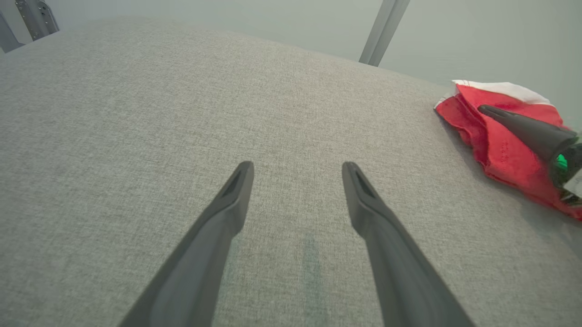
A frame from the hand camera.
Query: What's the distance between the spot at 479,28 and the garment at 491,136?
A: 17 centimeters B: 9 centimeters C: 62 centimeters D: 32 centimeters
Result: C
Query: Is the spot at 119,194 further back in the scene than the garment at 491,136?
A: Yes B: No
Result: B
Query: How far from the camera would you say the spot at 433,60 is?
A: 67 centimeters B: 99 centimeters C: 31 centimeters D: 45 centimeters
Result: A
Query: Which one is deeper in the image, the spot at 515,279 or the spot at 532,54?
A: the spot at 515,279 B: the spot at 532,54
Result: B
Query: What is the depth value of the spot at 261,270?
A: 18 centimeters B: 12 centimeters C: 25 centimeters
Result: B
Query: What distance separates the spot at 479,28 from the camera?
A: 230 centimeters B: 59 centimeters C: 30 centimeters D: 117 centimeters
Result: B
